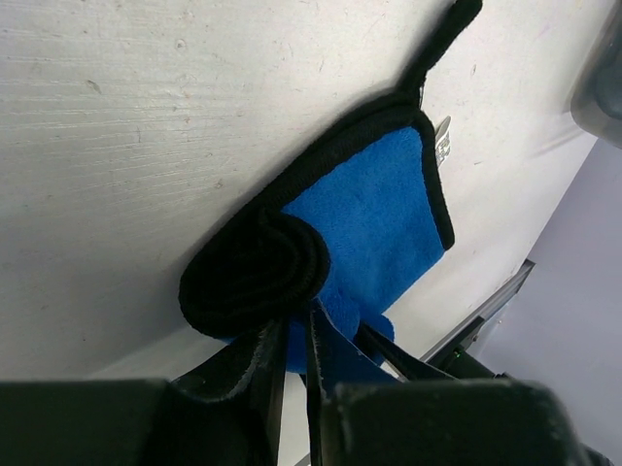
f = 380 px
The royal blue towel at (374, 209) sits 17.3 centimeters from the camera.
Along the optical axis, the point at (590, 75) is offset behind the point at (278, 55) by 21.1 centimeters.
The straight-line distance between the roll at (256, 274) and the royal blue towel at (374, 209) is 7.0 centimeters.
